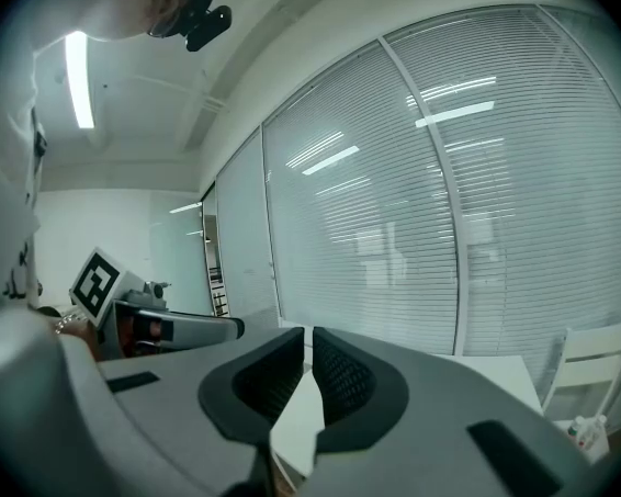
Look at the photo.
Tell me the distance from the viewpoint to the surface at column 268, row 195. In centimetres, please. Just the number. 118.9
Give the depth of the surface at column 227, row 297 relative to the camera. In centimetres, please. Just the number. 187.6
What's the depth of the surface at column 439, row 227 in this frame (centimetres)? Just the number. 53.4
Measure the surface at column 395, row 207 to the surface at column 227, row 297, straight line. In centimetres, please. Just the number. 200.5
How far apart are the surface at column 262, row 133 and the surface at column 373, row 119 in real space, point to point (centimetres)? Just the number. 95.7
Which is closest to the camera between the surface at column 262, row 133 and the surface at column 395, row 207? surface at column 395, row 207
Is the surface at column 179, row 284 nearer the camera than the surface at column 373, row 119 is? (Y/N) N
